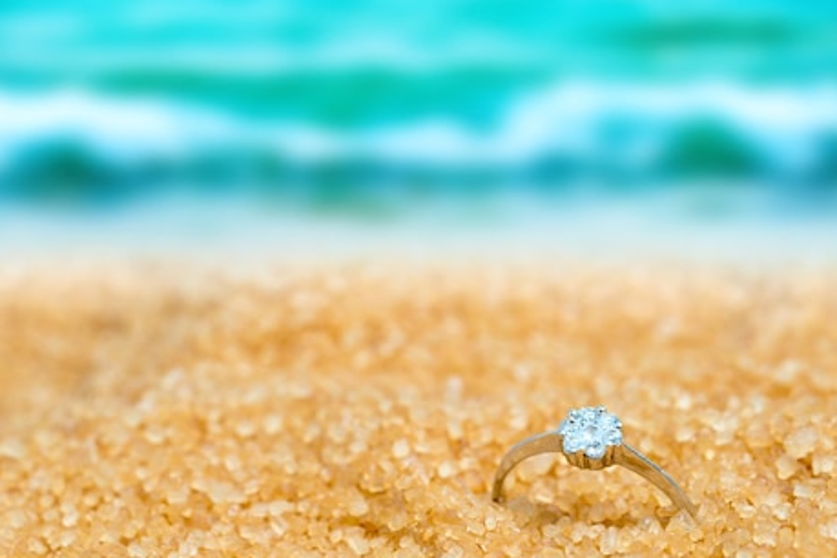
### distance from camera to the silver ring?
16.4cm

